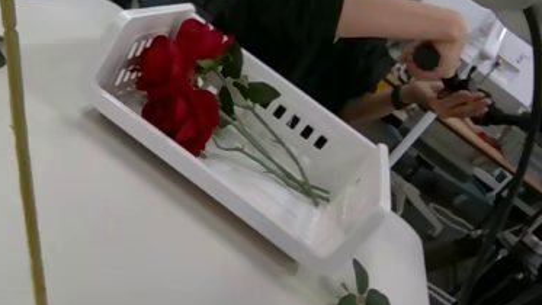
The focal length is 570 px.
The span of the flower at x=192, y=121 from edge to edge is 74 millimeters.
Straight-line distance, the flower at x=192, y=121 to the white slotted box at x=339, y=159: 277 millimeters.
